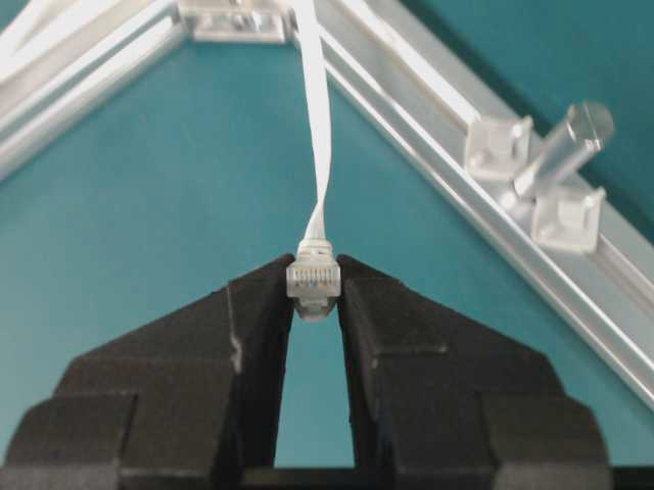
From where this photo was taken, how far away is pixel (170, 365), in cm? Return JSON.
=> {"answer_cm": 8.2}
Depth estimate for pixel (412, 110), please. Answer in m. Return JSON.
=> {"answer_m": 0.238}
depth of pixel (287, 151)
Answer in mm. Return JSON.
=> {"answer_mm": 261}
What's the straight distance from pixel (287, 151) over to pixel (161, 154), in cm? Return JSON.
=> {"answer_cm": 5.0}
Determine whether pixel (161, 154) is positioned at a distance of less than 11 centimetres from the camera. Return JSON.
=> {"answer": false}
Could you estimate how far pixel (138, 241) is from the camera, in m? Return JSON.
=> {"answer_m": 0.254}
